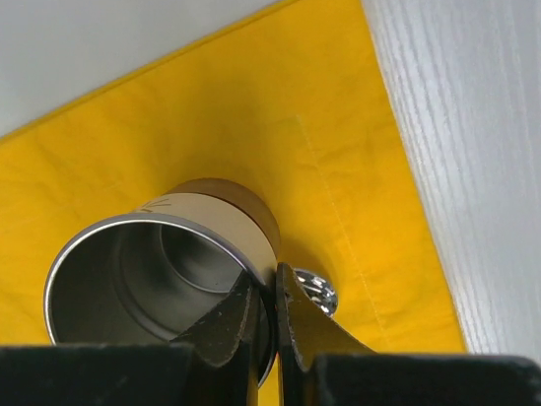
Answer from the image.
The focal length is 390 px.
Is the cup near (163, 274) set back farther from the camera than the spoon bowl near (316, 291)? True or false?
false
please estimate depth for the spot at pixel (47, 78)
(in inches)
roughly 7.2 inches
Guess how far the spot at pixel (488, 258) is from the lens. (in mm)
roughly 205 millimeters
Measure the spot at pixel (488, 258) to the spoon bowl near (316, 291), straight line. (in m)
roughly 0.095 meters
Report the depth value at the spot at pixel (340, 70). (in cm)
roughly 16.9 centimeters
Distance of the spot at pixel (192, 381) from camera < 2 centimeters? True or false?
false
